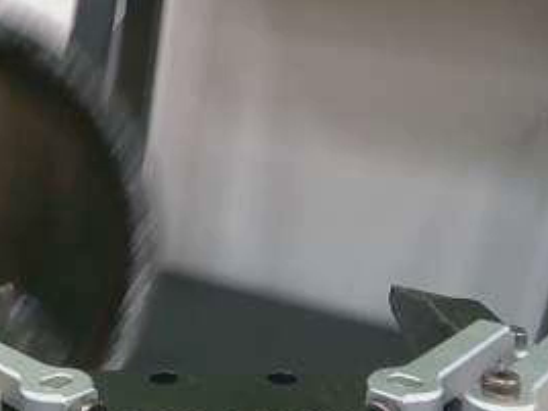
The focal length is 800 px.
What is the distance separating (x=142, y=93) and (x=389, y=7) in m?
0.311

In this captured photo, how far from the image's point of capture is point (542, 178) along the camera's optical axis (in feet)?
3.240

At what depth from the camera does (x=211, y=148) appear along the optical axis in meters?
1.068

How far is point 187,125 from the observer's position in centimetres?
106.6

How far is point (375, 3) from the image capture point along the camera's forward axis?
960 mm

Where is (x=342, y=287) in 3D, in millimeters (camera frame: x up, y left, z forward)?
(-105, -86, 1089)

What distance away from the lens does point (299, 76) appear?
39.73 inches

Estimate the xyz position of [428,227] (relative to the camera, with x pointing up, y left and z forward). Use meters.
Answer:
(-0.025, -0.188, 1.038)

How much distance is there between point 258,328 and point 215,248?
0.544 ft

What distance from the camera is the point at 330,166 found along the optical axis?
40.93 inches

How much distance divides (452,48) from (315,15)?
16.5 cm

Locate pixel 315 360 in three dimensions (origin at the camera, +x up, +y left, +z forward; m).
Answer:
(-0.173, -0.044, 0.938)

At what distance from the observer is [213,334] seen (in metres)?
0.952

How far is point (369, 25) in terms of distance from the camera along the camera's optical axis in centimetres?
97.0

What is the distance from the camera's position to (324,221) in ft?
3.499

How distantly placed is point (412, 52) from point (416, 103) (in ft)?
0.204
